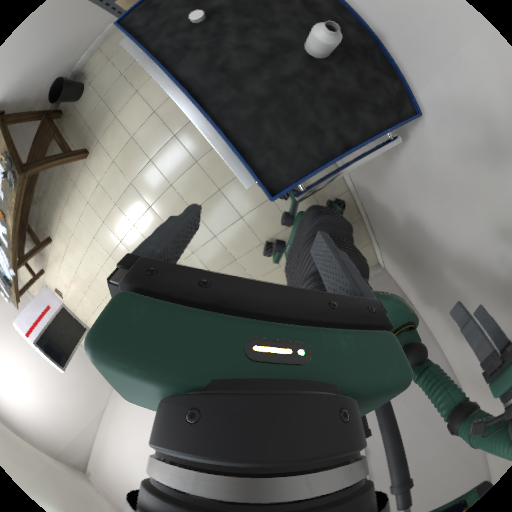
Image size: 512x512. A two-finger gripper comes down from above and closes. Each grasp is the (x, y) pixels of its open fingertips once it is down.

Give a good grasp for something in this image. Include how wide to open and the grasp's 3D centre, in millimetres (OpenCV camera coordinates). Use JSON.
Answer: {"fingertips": [[303, 26], [346, 47]], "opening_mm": 85, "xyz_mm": [123, -388, 180]}

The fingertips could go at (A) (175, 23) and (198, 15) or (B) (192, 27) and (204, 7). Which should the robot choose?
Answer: B

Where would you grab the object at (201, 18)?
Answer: [[186, 22], [210, 12]]

